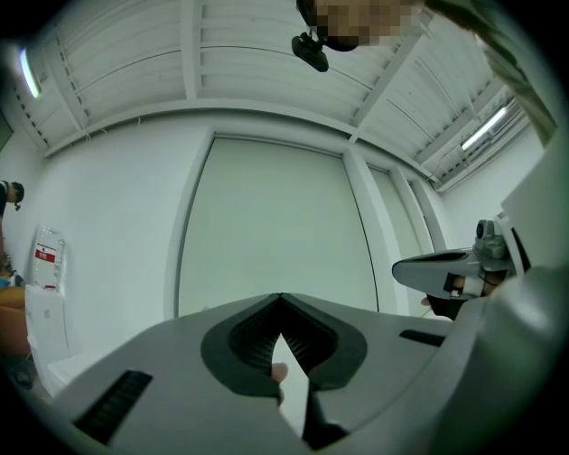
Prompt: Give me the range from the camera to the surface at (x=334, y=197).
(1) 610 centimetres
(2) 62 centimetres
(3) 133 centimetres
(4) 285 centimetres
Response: 3

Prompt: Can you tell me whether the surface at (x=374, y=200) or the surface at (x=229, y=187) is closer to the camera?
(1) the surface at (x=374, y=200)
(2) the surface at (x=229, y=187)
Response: 2

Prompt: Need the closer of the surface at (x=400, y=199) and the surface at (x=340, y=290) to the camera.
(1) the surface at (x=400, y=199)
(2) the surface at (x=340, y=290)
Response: 2

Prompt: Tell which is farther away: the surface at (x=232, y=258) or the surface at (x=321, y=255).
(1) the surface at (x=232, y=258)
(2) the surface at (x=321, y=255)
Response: 2

